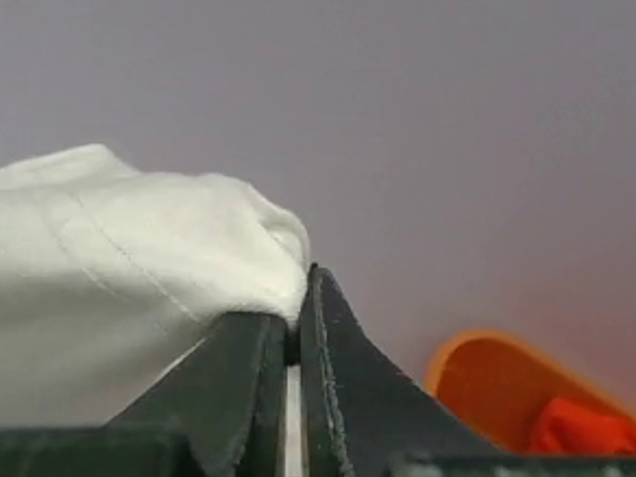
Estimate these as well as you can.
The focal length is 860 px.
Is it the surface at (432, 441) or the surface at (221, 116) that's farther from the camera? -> That would be the surface at (221, 116).
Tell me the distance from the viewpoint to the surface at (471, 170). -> Its depth is about 59.3 cm.
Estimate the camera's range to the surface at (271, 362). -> It's about 10.5 cm away.
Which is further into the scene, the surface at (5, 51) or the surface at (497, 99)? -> The surface at (5, 51) is further.
